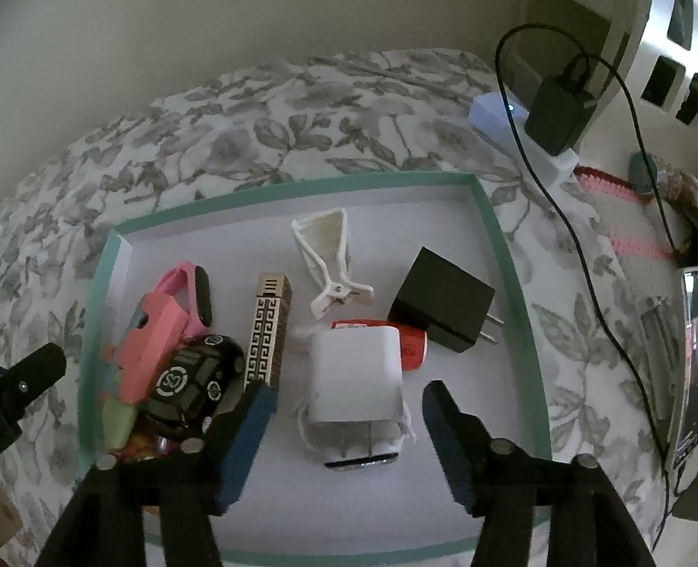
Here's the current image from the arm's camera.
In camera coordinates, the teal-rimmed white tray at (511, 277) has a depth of 173 millimeters.
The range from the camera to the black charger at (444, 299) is 164 millimeters.
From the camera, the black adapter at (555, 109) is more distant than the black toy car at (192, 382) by 50 millimeters.
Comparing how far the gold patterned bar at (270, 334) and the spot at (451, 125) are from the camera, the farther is the spot at (451, 125).
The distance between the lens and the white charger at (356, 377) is 131 millimeters.
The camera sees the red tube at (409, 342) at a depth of 162 millimeters.
